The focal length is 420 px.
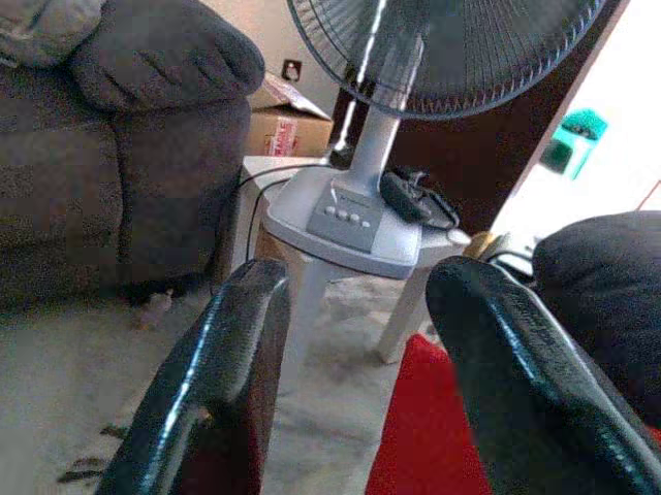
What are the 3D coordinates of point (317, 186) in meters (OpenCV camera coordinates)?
(-0.026, -0.098, 0.701)

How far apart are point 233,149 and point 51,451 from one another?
0.57 meters

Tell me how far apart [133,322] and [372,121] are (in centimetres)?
61.8

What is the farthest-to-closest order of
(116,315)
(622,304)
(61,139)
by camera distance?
(116,315), (61,139), (622,304)

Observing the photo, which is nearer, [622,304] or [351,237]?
[622,304]

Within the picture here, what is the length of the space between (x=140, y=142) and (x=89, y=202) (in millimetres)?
126

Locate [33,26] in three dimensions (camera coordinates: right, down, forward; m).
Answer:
(-0.433, -0.316, 0.602)

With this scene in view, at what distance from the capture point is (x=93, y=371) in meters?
0.75

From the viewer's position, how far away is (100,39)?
610mm

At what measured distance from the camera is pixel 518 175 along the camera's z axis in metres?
1.19

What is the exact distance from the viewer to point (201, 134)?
71.9 centimetres

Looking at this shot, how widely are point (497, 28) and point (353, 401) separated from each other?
0.69m

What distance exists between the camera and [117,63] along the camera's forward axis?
59.3 centimetres

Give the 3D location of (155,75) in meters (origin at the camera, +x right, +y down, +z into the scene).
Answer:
(-0.260, -0.248, 0.609)

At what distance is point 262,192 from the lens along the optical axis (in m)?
0.74

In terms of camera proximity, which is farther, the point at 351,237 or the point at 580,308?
the point at 351,237

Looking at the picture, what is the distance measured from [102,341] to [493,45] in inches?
32.28

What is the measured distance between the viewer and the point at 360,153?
698mm

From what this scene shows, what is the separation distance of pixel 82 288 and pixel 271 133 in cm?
47.7

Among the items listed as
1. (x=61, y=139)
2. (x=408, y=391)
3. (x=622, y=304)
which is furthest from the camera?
(x=61, y=139)

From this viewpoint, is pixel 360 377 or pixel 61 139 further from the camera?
pixel 360 377

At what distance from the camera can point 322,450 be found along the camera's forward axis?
2.446ft

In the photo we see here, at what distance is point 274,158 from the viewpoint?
2.862 feet
